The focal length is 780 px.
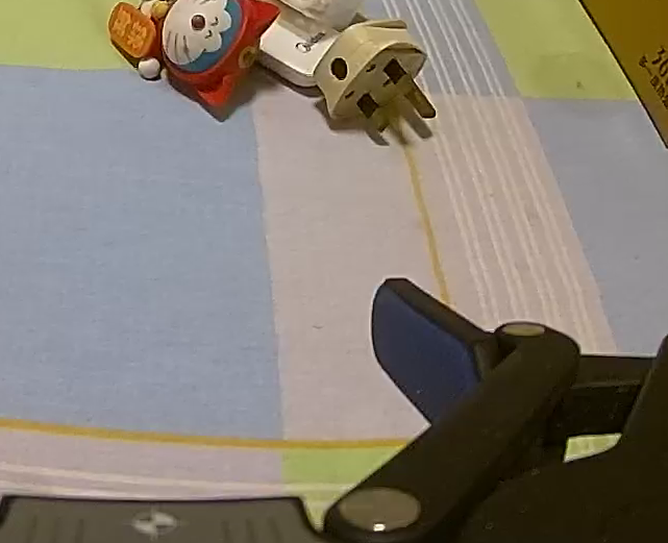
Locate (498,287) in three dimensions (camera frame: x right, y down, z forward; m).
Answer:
(0.069, 0.008, 0.322)

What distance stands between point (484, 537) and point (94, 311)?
0.227m

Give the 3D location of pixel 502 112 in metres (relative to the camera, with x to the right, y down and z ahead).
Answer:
(0.087, -0.077, 0.384)

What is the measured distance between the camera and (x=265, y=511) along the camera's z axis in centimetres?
6.7

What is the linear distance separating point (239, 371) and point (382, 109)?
0.467 ft

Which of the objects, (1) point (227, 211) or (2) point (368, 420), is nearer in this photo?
(2) point (368, 420)

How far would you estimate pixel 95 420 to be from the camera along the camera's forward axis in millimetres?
249

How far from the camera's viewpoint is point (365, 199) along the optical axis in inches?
13.02

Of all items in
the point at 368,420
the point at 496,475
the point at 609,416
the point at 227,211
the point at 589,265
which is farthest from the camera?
the point at 589,265

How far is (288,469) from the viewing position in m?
0.258

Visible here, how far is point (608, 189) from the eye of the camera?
1.216 ft

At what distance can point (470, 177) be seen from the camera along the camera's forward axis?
35.3 centimetres

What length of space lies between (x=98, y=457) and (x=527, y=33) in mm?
329

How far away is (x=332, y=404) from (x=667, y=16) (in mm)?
276

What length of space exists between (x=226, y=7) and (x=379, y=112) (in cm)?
8.4

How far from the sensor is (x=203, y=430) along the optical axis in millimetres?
258

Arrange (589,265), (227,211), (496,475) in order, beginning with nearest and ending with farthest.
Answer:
1. (496,475)
2. (227,211)
3. (589,265)

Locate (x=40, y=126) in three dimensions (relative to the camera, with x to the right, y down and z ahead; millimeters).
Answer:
(-124, -60, 308)

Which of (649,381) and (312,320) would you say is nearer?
(649,381)

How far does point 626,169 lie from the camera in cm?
38.2

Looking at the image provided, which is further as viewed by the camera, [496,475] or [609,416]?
[609,416]

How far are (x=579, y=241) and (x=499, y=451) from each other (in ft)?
0.934

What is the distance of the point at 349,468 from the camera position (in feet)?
0.867
